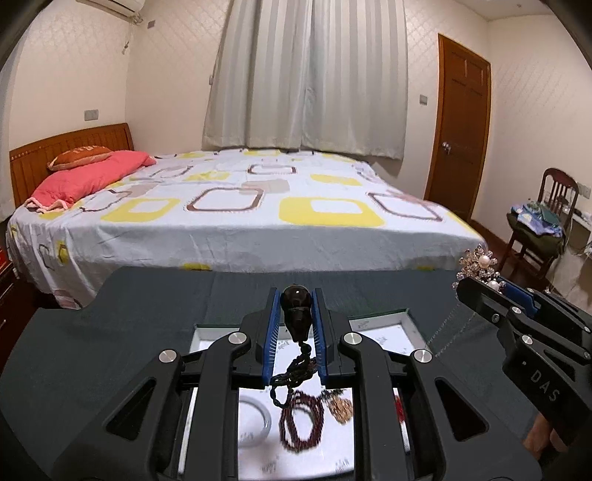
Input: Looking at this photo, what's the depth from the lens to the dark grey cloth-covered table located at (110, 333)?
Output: 26.4 cm
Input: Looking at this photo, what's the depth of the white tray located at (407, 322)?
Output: 32.0 cm
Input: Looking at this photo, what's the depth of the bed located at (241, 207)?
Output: 60.3 cm
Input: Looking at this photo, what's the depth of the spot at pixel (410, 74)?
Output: 144.0 cm
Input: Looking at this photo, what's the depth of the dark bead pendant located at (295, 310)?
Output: 11.3 cm
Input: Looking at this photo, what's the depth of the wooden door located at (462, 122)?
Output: 162.5 cm
